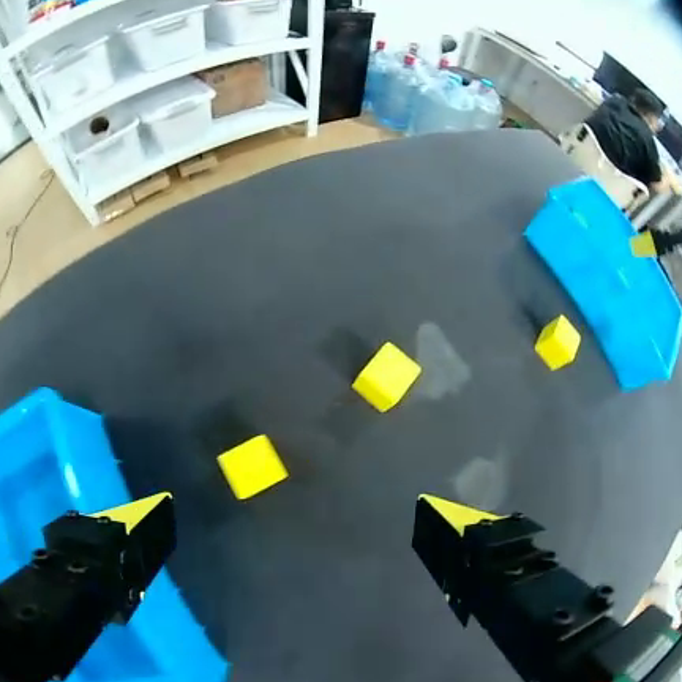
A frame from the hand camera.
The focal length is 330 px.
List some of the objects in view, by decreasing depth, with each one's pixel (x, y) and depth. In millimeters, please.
- brown cardboard box: [155, 183]; 1194 mm
- white metal shelf: [280, 111]; 1179 mm
- white storage bin: [97, 157]; 904 mm
- yellow cube: [558, 344]; 220 mm
- yellow cube: [390, 371]; 207 mm
- yellow cube: [254, 466]; 192 mm

